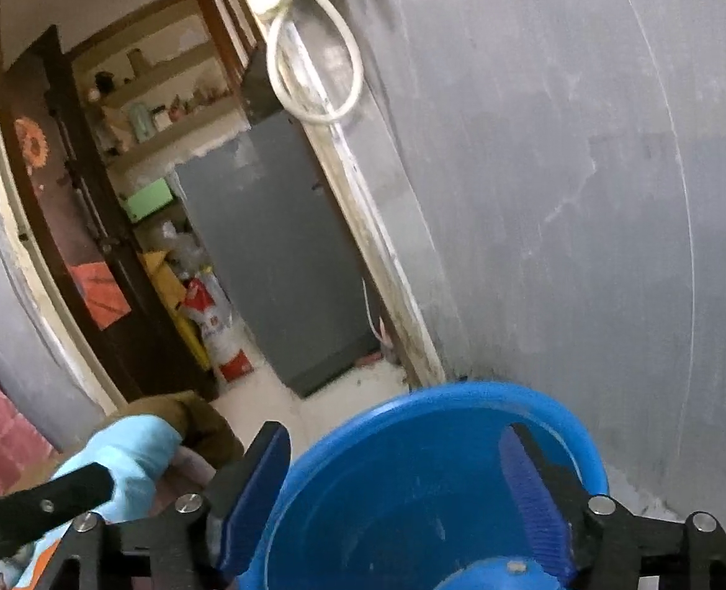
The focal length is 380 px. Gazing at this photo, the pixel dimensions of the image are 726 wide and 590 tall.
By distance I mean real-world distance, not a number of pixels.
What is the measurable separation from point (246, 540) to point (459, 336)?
0.893 meters

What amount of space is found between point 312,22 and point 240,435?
4.110 feet

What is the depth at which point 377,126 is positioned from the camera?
0.750 metres

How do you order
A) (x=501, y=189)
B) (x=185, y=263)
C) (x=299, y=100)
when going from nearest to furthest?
(x=501, y=189) < (x=299, y=100) < (x=185, y=263)

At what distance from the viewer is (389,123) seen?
73.2 cm

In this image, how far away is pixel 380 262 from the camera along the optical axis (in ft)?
2.755

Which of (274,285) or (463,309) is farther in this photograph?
(274,285)

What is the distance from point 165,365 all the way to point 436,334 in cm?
117.8

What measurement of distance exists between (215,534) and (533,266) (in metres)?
0.569

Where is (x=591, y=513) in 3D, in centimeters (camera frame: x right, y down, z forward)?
(4.7, 4.4, 5.9)

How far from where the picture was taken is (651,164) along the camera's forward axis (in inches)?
10.73

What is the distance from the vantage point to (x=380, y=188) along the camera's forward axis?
0.791 m

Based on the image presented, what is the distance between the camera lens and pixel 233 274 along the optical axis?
42.77 inches

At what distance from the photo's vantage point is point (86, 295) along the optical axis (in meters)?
1.281

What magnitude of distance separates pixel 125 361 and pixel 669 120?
1.771m

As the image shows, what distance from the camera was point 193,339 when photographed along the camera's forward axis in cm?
158.7

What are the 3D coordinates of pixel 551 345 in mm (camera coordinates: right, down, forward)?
(319, 81, 588)

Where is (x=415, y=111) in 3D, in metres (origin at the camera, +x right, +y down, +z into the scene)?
(0.089, -0.331, 0.626)

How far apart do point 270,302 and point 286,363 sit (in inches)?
8.47

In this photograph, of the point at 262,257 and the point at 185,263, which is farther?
the point at 185,263

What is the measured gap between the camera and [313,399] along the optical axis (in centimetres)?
123.4

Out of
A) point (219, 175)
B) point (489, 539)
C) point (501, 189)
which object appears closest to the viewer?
point (489, 539)

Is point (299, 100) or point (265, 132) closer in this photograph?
point (299, 100)
